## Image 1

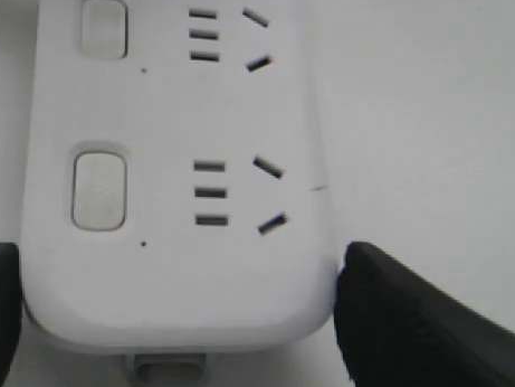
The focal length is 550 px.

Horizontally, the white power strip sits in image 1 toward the left.
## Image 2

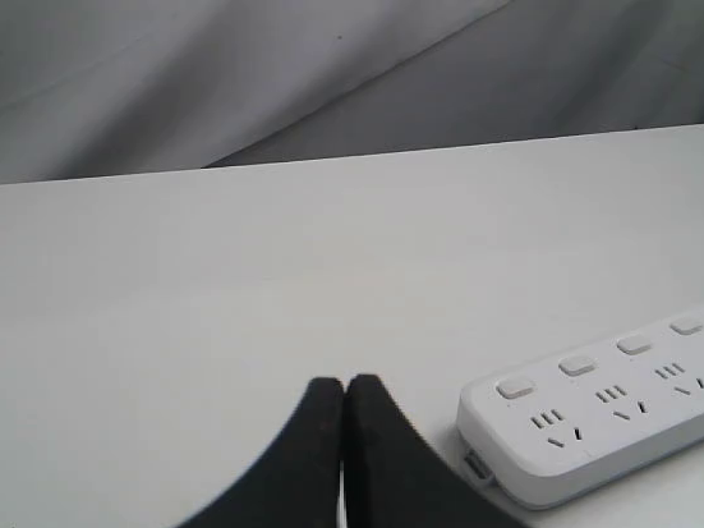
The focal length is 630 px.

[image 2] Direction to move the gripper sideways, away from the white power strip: left.
